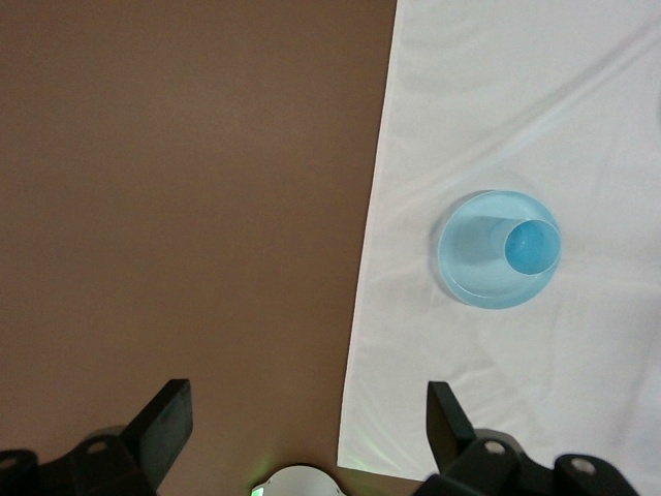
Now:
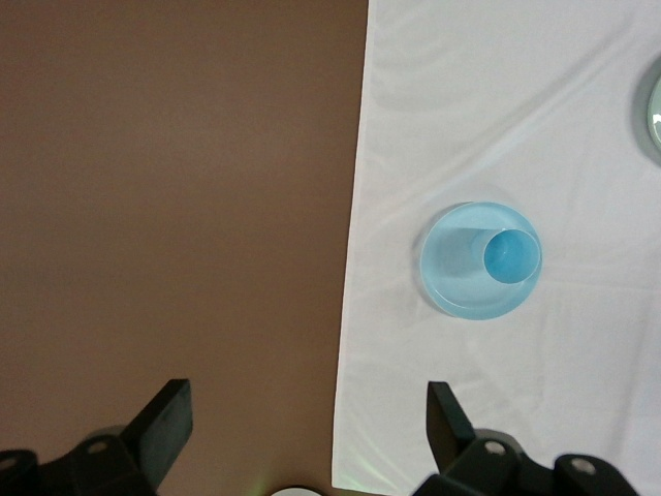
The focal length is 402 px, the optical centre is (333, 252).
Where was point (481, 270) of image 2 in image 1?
[500, 259]
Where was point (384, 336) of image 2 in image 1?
[397, 321]
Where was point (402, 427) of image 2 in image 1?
[409, 411]
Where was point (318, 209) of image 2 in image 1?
[337, 191]
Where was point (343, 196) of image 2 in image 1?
[363, 179]
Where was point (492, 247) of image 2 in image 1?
[512, 237]
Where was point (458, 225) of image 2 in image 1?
[478, 213]
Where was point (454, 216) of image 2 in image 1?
[475, 204]
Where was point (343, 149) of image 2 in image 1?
[365, 130]
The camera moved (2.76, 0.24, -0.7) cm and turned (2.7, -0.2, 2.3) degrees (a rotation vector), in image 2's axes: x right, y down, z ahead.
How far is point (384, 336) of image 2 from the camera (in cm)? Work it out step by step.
In image 1: (397, 321)
Lens distortion: small
With the camera's turn undone = (397, 321) rotated by (-2.7, 0.2, -2.3) degrees = (402, 338)
Disparity in x = 402 - 384 = 18 px
Pixels from centre = 402 - 333 = 69 px
Depth = (focal length × move right - pixels from centre × move ahead) / disparity = (402 × 2.76 - 69 × (-0.7)) / 18 = (1109.52 - (-48.3)) / 18 = 1157.82 / 18 = 64.3 cm
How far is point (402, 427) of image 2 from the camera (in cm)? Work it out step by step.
In image 1: (409, 411)
Lens distortion: small
With the camera's turn undone = (409, 411) rotated by (-2.7, 0.2, -2.3) degrees = (419, 430)
Disparity in x = 419 - 402 = 17 px
Pixels from centre = 419 - 333 = 86 px
Depth = (focal length × move right - pixels from centre × move ahead) / disparity = (402 × 2.76 - 86 × (-0.7)) / 17 = (1109.52 - (-60.2)) / 17 = 1169.72 / 17 = 68.8 cm
